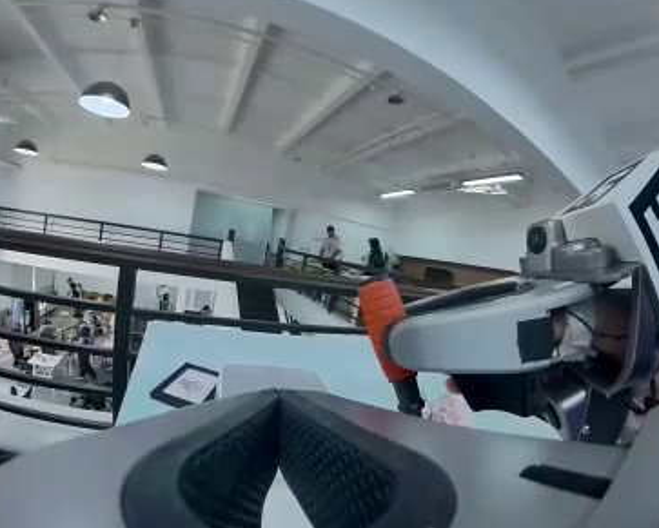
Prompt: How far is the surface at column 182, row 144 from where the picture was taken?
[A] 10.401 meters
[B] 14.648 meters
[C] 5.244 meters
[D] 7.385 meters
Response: [C] 5.244 meters

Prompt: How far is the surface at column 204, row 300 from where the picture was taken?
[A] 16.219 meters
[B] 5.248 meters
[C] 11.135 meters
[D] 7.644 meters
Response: [B] 5.248 meters

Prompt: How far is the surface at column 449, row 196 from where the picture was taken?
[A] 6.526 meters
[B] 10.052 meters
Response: [A] 6.526 meters

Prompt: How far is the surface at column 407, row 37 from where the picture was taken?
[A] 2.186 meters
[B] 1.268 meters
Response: [B] 1.268 meters

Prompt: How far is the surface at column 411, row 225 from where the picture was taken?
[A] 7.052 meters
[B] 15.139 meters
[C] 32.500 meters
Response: [A] 7.052 meters

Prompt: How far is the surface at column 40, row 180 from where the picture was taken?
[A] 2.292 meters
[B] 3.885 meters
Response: [B] 3.885 meters

